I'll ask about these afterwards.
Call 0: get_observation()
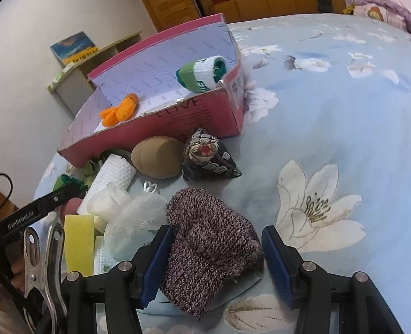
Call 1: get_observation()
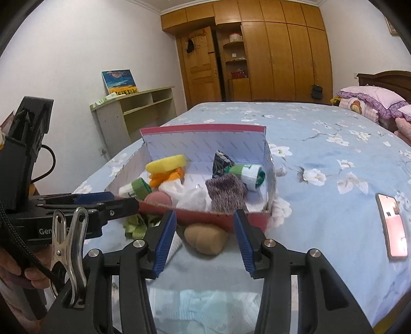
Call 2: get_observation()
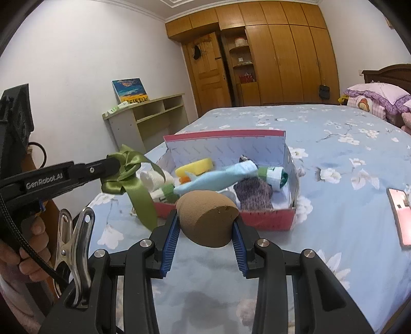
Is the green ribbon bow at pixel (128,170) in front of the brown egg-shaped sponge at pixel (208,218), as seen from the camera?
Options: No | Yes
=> No
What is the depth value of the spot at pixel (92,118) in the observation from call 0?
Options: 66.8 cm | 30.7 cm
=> 30.7 cm
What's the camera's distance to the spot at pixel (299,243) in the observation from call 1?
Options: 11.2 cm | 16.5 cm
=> 16.5 cm
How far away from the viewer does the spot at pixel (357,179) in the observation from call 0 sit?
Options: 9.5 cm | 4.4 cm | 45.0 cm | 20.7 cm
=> 9.5 cm
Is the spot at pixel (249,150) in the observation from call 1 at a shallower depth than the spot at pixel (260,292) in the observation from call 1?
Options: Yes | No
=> No
